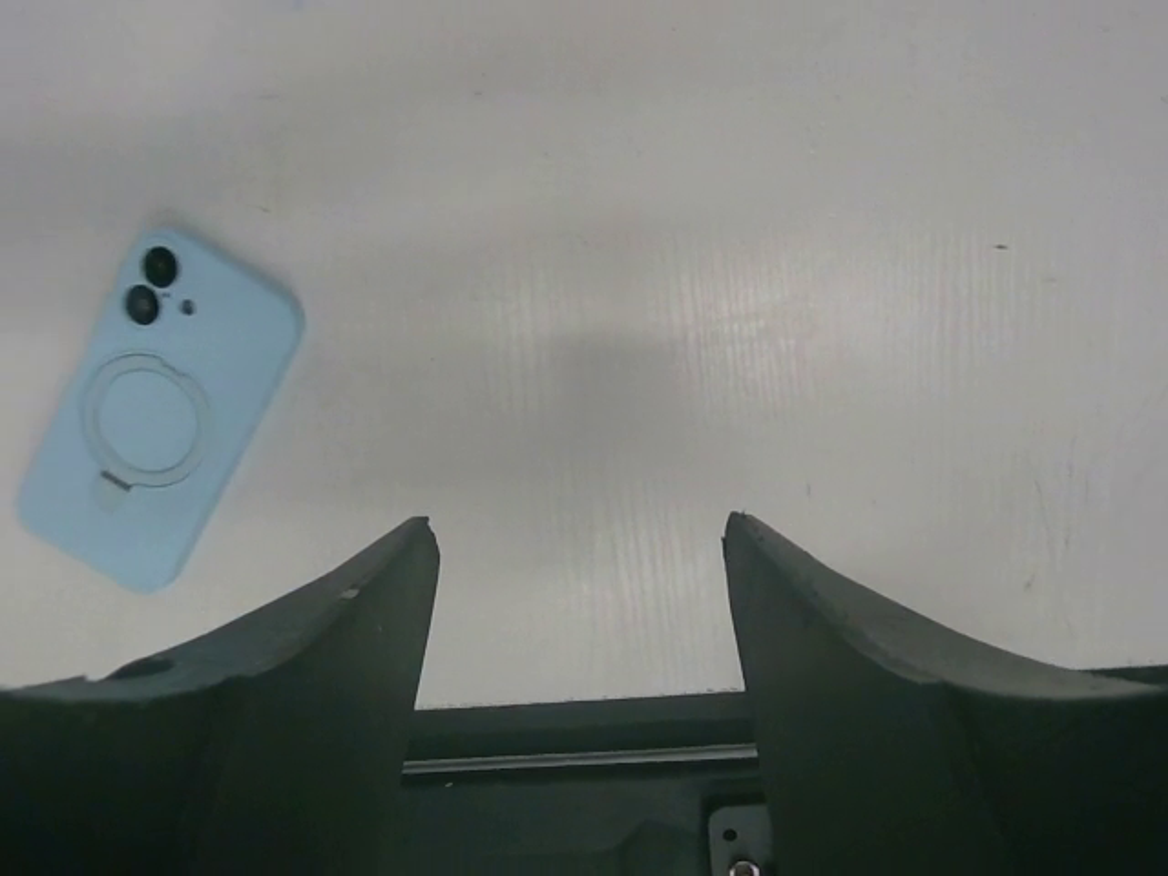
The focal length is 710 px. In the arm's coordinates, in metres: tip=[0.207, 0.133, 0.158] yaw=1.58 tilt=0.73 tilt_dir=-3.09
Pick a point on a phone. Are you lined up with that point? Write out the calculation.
Phone: at (196, 336)
Spot straight below the gripper: (598, 435)
Error right in the image ≈ -0.164 m
Error up in the image ≈ 0.042 m
Image right, in the arm's axes = (cos(yaw), sin(yaw)) = (cos(1.58), sin(1.58)) = (-0.009, 1.000)
Image up, in the arm's axes = (-sin(yaw), cos(yaw)) = (-1.000, -0.009)
Move = error right * image right + error up * image up = -0.164 * (-0.009, 1.000) + 0.042 * (-1.000, -0.009) = (-0.041, -0.164) m
New position = tip + move = (0.207, 0.133) + (-0.041, -0.164) = (0.166, -0.031) m
Distance to move = sqrt((-0.041)^2 + (-0.164)^2) = 0.169 m
Lined up (within 0.02 m)? 0.169 >= 0.02, so no
